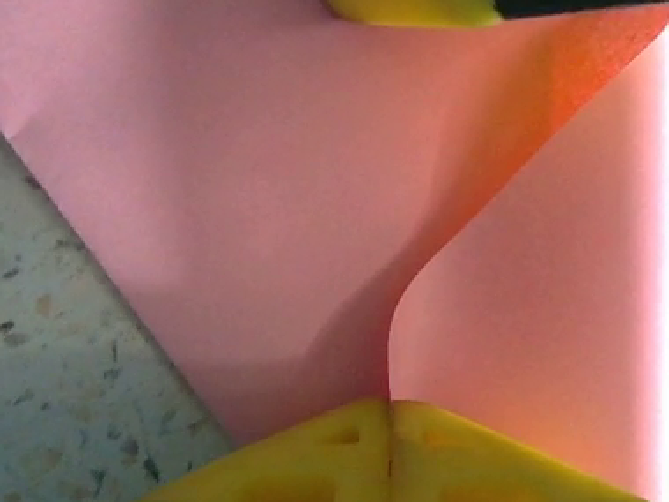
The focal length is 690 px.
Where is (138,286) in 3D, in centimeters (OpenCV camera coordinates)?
(-2.6, 0.5, 9.5)

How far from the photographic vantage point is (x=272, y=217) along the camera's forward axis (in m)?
0.099

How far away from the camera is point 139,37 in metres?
0.098

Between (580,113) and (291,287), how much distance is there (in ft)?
0.179

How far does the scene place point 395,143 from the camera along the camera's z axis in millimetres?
103

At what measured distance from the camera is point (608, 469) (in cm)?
10.2

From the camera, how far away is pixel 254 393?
0.315 feet

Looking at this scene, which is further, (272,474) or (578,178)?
(578,178)

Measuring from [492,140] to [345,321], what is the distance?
0.036 m

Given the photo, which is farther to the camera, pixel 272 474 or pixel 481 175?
pixel 481 175

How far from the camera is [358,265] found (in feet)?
0.329

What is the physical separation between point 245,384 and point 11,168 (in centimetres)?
4.3

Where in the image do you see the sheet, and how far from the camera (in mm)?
[205, 120], 99 mm

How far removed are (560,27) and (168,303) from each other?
0.076m

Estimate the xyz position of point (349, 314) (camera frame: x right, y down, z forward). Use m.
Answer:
(0.002, 0.009, 0.099)

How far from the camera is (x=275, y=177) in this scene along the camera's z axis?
0.100 m

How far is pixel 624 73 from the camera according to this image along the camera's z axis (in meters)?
0.110

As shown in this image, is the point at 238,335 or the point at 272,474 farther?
the point at 238,335
